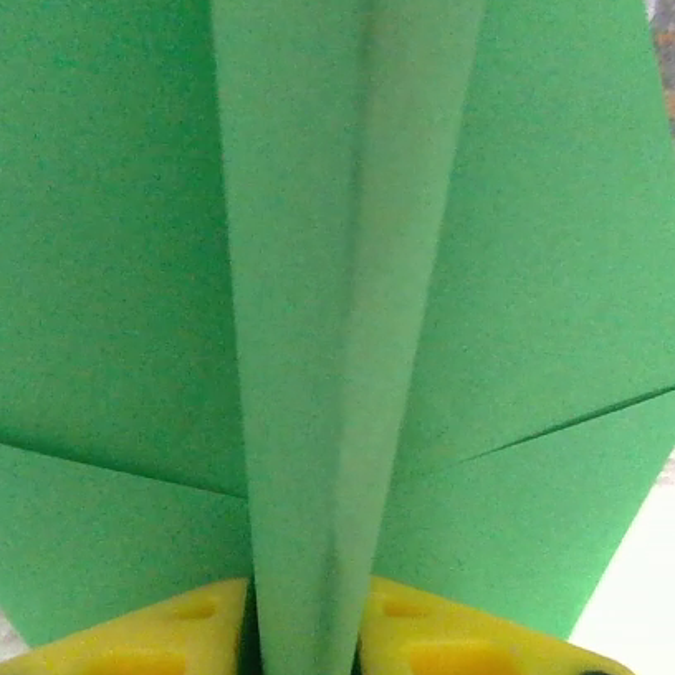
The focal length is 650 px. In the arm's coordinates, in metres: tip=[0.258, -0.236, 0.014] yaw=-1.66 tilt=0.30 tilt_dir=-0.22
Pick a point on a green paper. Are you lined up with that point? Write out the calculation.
Green paper: pixel (55, 369)
Where the gripper would land: (295, 610)
Error right in the picture ≈ -0.030 m
Error up in the picture ≈ 0.036 m
Picture right, in the arm's axes = (cos(yaw), sin(yaw)) = (cos(-1.66), sin(-1.66)) = (-0.089, -0.996)
Picture up, in the arm's axes = (-sin(yaw), cos(yaw)) = (0.996, -0.089)
Move = error right × picture right + error up × picture up = -0.030 × (-0.089, -0.996) + 0.036 × (0.996, -0.089) = (0.039, 0.027) m
Goal = tip + move = (0.258, -0.236) + (0.039, 0.027) = (0.297, -0.209) m
Length of the move = √(0.039² + 0.027²) = 0.047 m
Lined up (within 0.02 m)? 0.047 ≥ 0.02, so no
